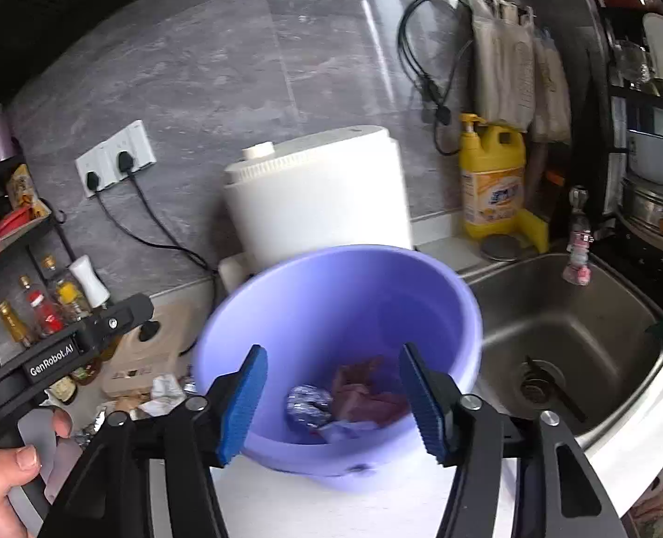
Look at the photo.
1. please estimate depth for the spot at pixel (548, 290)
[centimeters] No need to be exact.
46 centimeters.
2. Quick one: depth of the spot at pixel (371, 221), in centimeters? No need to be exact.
Estimated at 28 centimeters.
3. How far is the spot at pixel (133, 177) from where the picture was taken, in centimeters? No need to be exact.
41 centimeters or so.
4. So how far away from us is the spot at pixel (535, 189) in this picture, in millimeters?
490 millimeters.
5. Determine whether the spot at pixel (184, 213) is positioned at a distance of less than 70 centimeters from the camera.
Yes.
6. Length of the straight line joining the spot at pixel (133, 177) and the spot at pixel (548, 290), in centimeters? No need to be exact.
About 82 centimeters, straight-line.
